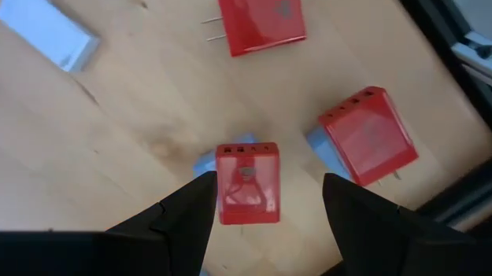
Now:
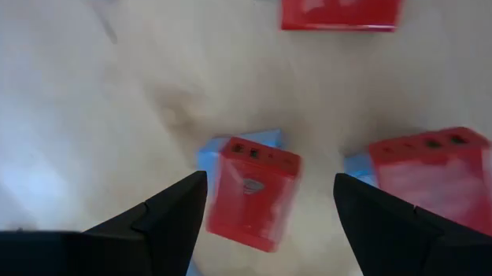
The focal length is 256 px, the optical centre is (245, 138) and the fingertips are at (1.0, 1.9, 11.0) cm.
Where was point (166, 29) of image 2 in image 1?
[140, 82]
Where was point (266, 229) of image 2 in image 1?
[268, 203]
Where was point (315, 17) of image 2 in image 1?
[252, 42]
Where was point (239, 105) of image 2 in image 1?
[214, 123]
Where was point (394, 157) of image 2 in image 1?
[336, 118]
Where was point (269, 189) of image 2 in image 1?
[260, 170]
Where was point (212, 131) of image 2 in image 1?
[198, 150]
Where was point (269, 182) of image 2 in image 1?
[259, 165]
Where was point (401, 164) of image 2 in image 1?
[341, 120]
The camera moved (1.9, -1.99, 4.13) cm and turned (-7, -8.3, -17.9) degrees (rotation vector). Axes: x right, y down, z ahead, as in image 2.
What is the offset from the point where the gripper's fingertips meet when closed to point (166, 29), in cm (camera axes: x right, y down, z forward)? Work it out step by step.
Same point in image 1: (140, 82)
Lens distortion: small
Corrected for the turn = (140, 82) rotated by (7, 8.3, 17.9) degrees = (204, 27)
Parallax in x = 204 − 166 = 38 px
Pixels from centre = 204 − 245 = -41 px
Depth = (focal length × move right − pixels from centre × move ahead) ÷ parallax = (256 × 1.9 − (-41) × 4.13) ÷ 38 = (486.4 − (-169.33)) ÷ 38 = 655.73 ÷ 38 = 17.3 cm
Right of the camera = (x − centre x) × depth ÷ focal length = (166 − 245) × 17.3 ÷ 256 = -5.3 cm
Down from the camera = (y − centre y) × depth ÷ focal length = (29 − 138) × 17.3 ÷ 256 = -7.4 cm
From the fingertips = (right, down, depth) − fingertips = (-5.3, -7.4, 17.3) − (1.0, 1.9, 11.0) = (-6.3, -9.3, 6.3) cm
Between the fingers? no
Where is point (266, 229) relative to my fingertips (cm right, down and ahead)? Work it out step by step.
Same point in image 1: (268, 203)
Lens distortion: small
Corrected for the turn = (268, 203) rotated by (7, 8.3, 17.9) degrees = (288, 181)
Parallax in y = 181 − 229 = -48 px
Pixels from centre = 181 − 138 = 43 px
Depth = (focal length × move down − pixels from centre × move ahead) ÷ parallax = (256 × (-1.99) − 43 × 4.13) ÷ (-48) = (-509.44 − 177.59) ÷ (-48) = -687.03 ÷ (-48) = 14.3 cm
Right of the camera = (x − centre x) × depth ÷ focal length = (266 − 245) × 14.3 ÷ 256 = 1.2 cm
Down from the camera = (y − centre y) × depth ÷ focal length = (229 − 138) × 14.3 ÷ 256 = 5.1 cm
From the fingertips = (right, down, depth) − fingertips = (1.2, 5.1, 14.3) − (1.0, 1.9, 11.0) = (0.2, 3.2, 3.3) cm
Between the fingers? no
